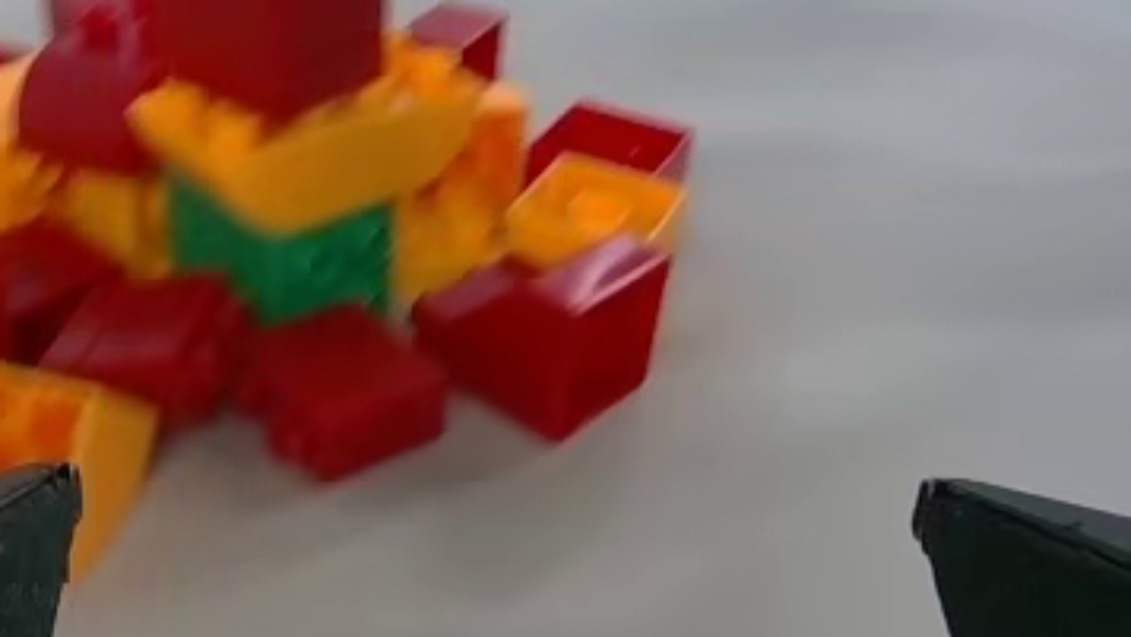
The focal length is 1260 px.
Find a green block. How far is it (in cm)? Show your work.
Pixel: (286, 258)
Opposite edges: (173, 244), (390, 272)
Span in pixels = sqrt((390 - 173)^2 + (272 - 244)^2) = 219 px
Actual span: about 4.4 cm
Distance = focal length * actual span / span in pixels = 1260 * 4.4 / 219 = 25.3 cm
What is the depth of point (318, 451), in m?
0.226
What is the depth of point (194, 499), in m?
0.228
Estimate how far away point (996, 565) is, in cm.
9.1
